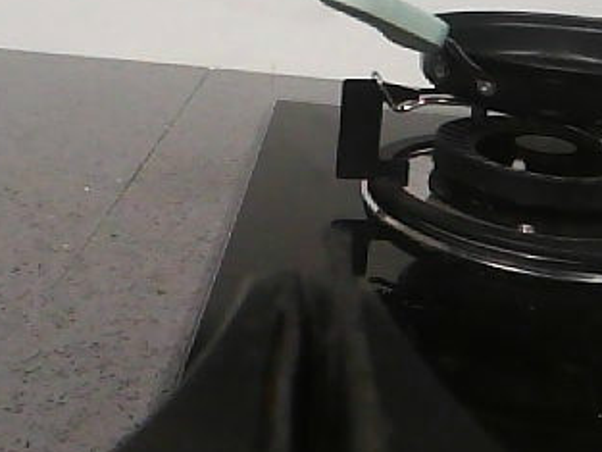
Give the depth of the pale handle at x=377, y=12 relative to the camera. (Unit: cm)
About 35.9 cm.
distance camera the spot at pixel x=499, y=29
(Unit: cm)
It's roughly 52.7 cm from the lens.
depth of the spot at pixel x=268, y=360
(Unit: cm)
9.9 cm or so.
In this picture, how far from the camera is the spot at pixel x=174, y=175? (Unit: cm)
The spot at pixel x=174, y=175 sits about 51.0 cm away.
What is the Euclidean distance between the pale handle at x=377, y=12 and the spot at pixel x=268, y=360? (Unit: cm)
About 28.0 cm apart.
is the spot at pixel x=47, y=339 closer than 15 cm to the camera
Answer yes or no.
No.
